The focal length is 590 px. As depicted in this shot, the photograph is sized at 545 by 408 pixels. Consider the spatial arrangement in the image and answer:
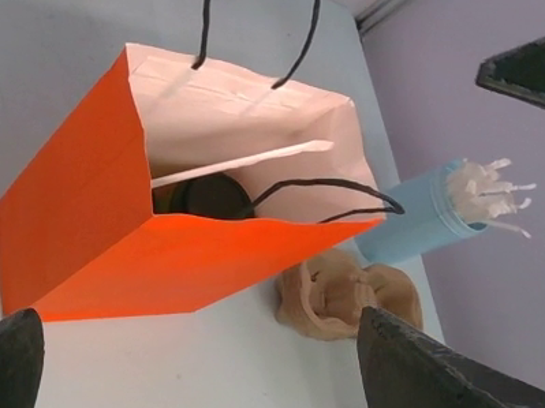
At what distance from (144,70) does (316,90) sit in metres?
0.147

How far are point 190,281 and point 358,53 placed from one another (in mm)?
719

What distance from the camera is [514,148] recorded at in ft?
3.147

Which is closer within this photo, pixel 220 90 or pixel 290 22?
pixel 220 90

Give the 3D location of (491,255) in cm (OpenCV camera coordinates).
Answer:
(34.3, 8.4, 97.0)

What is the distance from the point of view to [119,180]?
1.138ft

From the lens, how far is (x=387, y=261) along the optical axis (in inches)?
34.64

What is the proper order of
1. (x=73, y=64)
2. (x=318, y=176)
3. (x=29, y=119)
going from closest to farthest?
(x=318, y=176), (x=29, y=119), (x=73, y=64)

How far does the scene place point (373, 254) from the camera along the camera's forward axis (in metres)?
0.869

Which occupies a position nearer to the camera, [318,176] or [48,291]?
[48,291]

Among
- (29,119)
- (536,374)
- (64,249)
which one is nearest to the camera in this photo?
(64,249)

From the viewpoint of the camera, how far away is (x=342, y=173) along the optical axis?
48.7 centimetres

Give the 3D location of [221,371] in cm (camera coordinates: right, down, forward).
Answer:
(-5.6, 18.4, 62.9)

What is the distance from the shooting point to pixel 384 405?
12.7cm

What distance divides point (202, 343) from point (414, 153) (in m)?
0.609

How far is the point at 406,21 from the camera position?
1116mm

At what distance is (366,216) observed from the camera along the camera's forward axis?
463 mm

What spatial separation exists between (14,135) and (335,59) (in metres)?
0.607

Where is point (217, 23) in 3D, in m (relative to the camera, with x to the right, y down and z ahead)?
(-0.080, -0.254, 0.847)

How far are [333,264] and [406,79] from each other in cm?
51.1

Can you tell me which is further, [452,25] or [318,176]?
[452,25]

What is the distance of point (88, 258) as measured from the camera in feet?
1.230

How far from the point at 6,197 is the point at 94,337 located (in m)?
0.158
